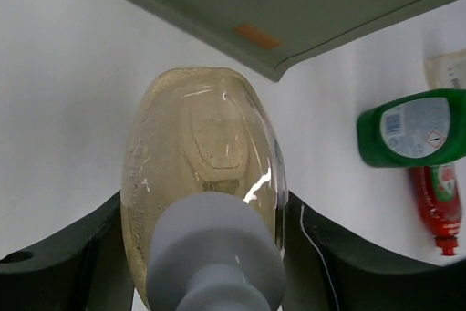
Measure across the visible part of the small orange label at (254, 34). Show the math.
Physical span ≈ 4.7 cm
Opposite edges: (238, 26), (275, 46)
Apparent span = sqrt((275 - 238)^2 + (46 - 26)^2) = 42 px
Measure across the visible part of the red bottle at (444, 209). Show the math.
Physical span ≈ 6.1 cm
Opposite edges: (419, 214), (461, 206)
Apparent span = sqrt((461 - 419)^2 + (214 - 206)^2) = 43 px
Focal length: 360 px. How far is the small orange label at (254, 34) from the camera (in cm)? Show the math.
Depth = focal length * physical span / apparent span = 360 * 4.7 / 42 = 40.3 cm
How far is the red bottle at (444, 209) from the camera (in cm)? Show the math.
Depth = focal length * physical span / apparent span = 360 * 6.1 / 43 = 51.1 cm
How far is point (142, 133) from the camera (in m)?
0.126
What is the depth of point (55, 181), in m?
0.299
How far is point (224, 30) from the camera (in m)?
0.385
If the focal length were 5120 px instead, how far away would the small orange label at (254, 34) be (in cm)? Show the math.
Depth = focal length * physical span / apparent span = 5120 * 4.7 / 42 = 573.0 cm
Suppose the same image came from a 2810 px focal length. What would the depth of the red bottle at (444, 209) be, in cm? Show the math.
Depth = focal length * physical span / apparent span = 2810 * 6.1 / 43 = 398.6 cm
